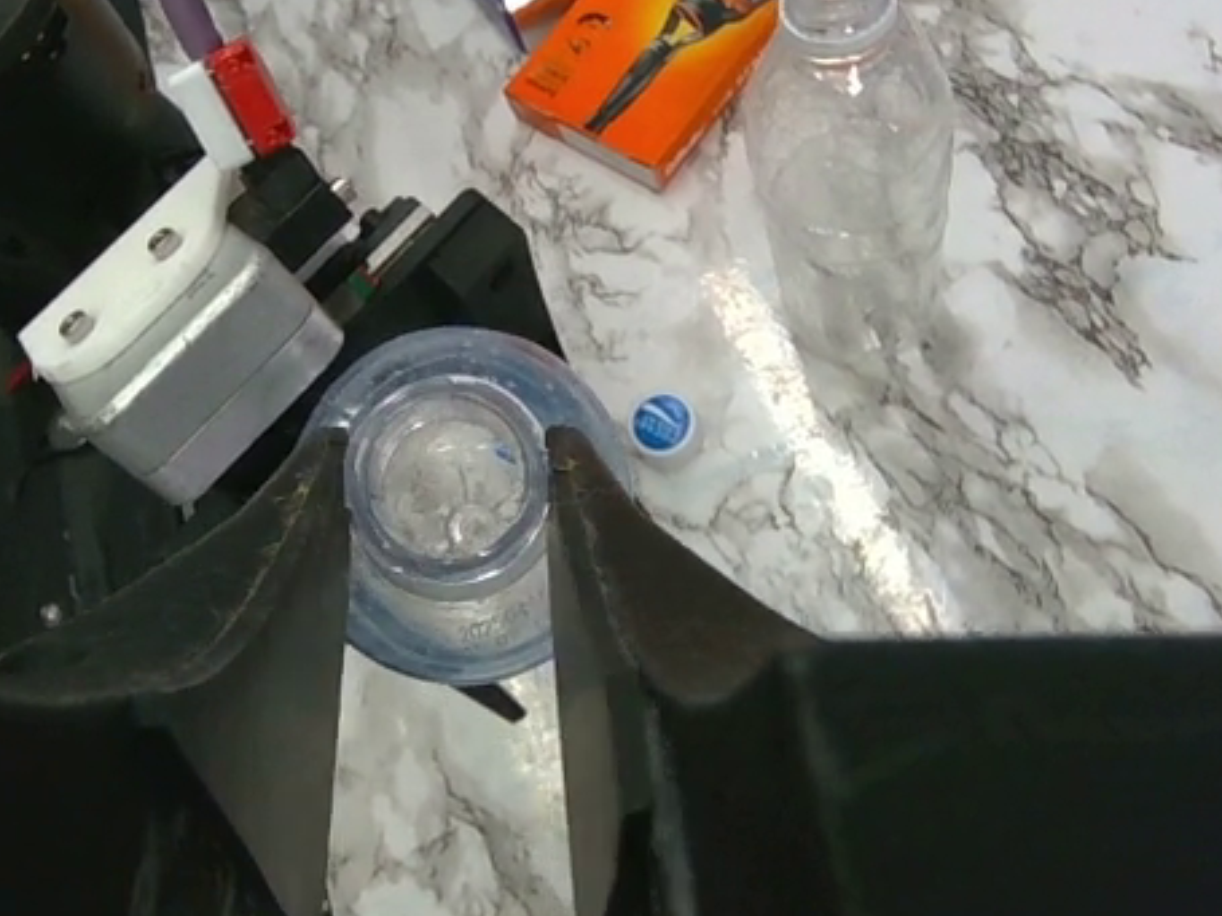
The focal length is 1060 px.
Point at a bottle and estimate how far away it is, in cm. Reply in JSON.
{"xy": [850, 119], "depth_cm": 30.2}
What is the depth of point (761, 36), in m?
0.507
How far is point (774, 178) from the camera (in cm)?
33.6
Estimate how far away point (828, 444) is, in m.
0.433
